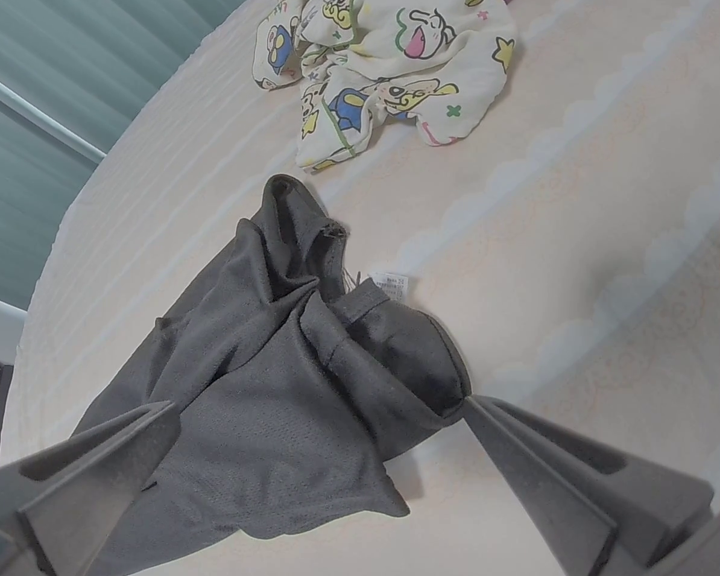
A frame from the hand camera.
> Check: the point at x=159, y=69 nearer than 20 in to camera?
No.
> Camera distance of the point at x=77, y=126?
39.2 in.
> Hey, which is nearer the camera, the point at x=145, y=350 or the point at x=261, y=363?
The point at x=261, y=363.
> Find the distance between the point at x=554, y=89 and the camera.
5.7 in.
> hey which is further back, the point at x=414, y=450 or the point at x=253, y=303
The point at x=253, y=303.
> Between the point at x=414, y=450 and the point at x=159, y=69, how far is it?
64.8 in.
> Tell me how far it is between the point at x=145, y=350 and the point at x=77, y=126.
63.9 in.
